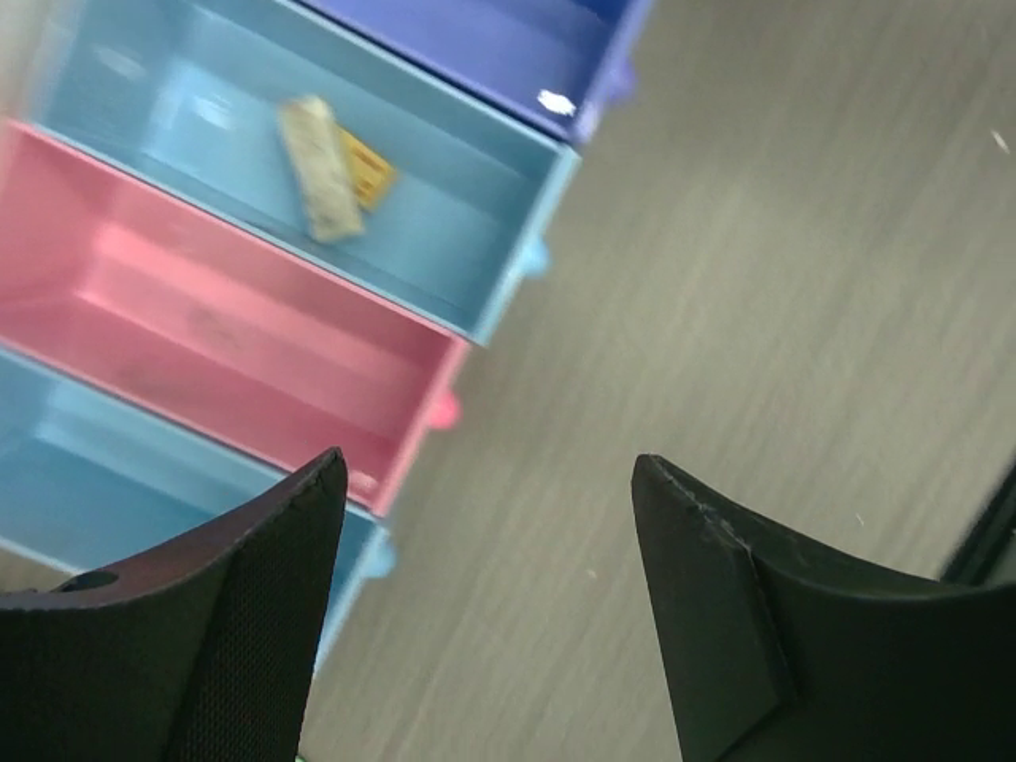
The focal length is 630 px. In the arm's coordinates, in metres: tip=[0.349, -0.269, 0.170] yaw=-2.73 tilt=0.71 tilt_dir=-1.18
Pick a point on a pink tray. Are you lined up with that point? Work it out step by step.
Pink tray: at (132, 292)
Going straight down, the gripper lands at: (493, 369)
Offset right in the image ≈ -0.165 m
Offset up in the image ≈ 0.037 m
Image right, in the arm's axes = (cos(yaw), sin(yaw)) = (cos(-2.73), sin(-2.73)) = (-0.916, -0.400)
Image up, in the arm's axes = (-sin(yaw), cos(yaw)) = (0.400, -0.916)
Move = offset right × image right + offset up × image up = -0.165 × (-0.916, -0.400) + 0.037 × (0.400, -0.916) = (0.166, 0.032) m
Target = tip + move = (0.349, -0.269) + (0.166, 0.032) = (0.515, -0.237) m
Distance to move = √(0.166² + 0.032²) = 0.169 m
Lined up (within 0.02 m)? 0.169 ≥ 0.02, so no
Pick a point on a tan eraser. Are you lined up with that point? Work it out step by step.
Tan eraser: at (315, 151)
Going straight down, the gripper lands at: (493, 369)
Offset right in the image ≈ -0.071 m
Offset up in the image ≈ 0.093 m
Image right, in the arm's axes = (cos(yaw), sin(yaw)) = (cos(-2.73), sin(-2.73)) = (-0.916, -0.400)
Image up, in the arm's axes = (-sin(yaw), cos(yaw)) = (0.400, -0.916)
Move = offset right × image right + offset up × image up = -0.071 × (-0.916, -0.400) + 0.093 × (0.400, -0.916) = (0.102, -0.057) m
Target = tip + move = (0.349, -0.269) + (0.102, -0.057) = (0.451, -0.326) m
Distance to move = √(0.102² + (-0.057)²) = 0.117 m
Lined up (within 0.02 m)? 0.117 ≥ 0.02, so no
